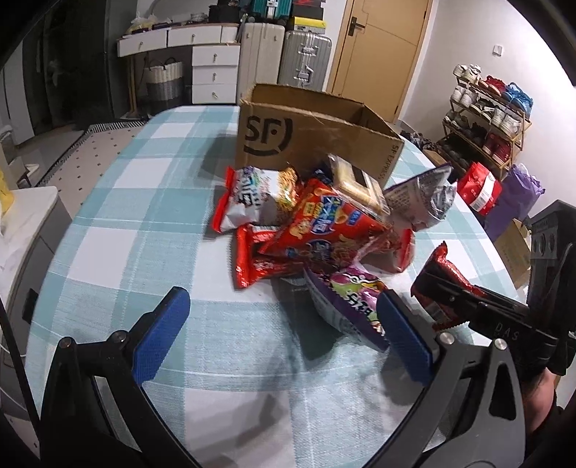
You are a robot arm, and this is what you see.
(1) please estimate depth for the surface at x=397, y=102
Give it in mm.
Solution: Depth: 2316 millimetres.
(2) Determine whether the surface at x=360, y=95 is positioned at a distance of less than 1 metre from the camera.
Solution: nope
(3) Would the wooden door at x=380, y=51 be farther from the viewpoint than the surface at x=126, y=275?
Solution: yep
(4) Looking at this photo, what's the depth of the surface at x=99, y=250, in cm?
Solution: 20.7 centimetres.
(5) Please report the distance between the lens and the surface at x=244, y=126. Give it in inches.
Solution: I'd say 10.4 inches.
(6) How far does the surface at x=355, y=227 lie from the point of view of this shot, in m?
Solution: Looks like 0.173 metres.
